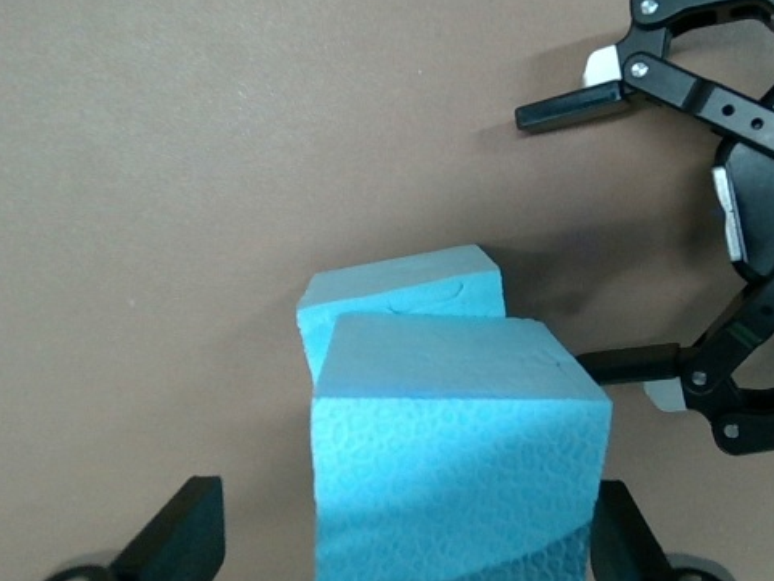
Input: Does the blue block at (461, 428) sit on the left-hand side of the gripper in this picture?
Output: nope
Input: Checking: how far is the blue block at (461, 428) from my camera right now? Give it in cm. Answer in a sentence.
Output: Along the camera's viewing axis, the blue block at (461, 428) is 12.5 centimeters out.
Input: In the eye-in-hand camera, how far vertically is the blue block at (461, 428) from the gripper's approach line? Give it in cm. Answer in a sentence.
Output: In the gripper frame, the vertical correction needed to align with the blue block at (461, 428) is 3.1 centimeters up.
